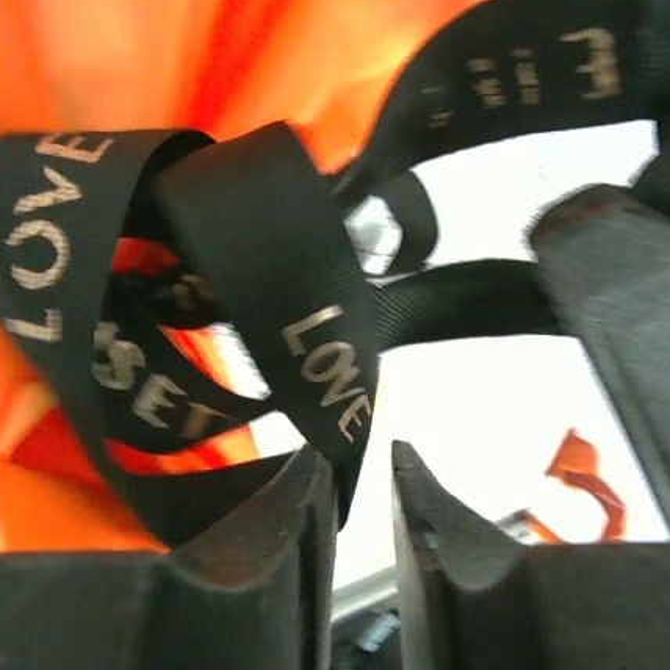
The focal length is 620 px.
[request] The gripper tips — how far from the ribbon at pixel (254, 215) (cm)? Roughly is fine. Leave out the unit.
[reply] 7
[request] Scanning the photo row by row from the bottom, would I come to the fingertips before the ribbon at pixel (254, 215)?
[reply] yes
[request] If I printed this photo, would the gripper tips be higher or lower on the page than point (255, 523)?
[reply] higher
